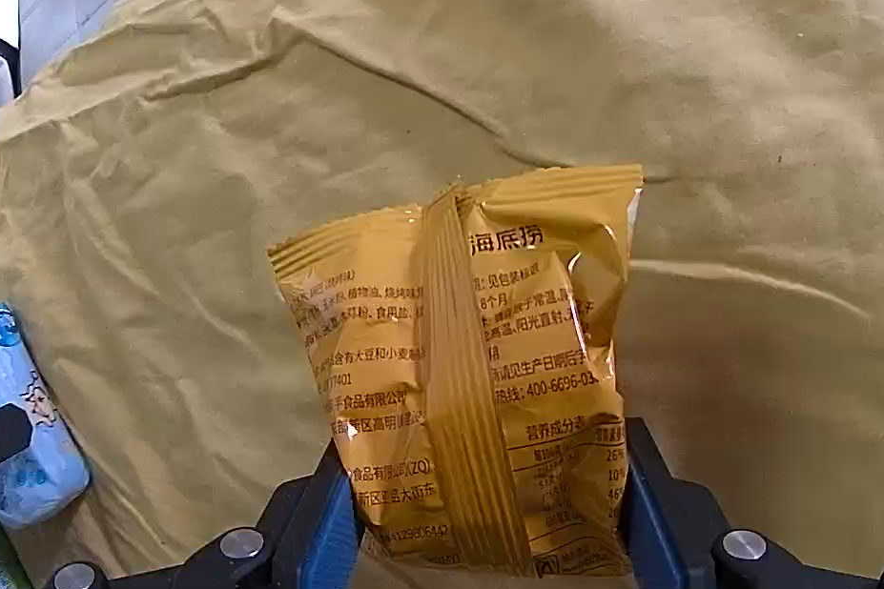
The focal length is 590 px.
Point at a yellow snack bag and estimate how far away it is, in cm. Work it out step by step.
Pixel: (455, 323)
Endpoints: (455, 185), (455, 564)
Size in the image = 564 − 185 = 379 px
Actual size ≈ 6.9 cm
Depth = focal length × actual size ÷ size in the image = 590 × 6.9 ÷ 379 = 10.7 cm
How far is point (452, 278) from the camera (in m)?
0.101
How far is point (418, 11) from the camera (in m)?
0.147
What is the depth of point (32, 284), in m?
0.190
